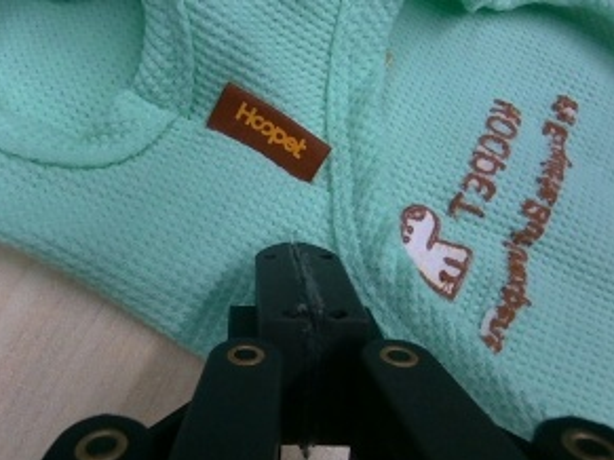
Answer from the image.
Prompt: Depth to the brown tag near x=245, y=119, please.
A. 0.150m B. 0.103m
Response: B.

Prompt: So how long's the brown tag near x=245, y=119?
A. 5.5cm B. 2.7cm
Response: B.

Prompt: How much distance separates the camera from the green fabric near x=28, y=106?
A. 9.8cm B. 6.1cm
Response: A.

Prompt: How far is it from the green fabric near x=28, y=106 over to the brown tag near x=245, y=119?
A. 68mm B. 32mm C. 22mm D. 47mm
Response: D.

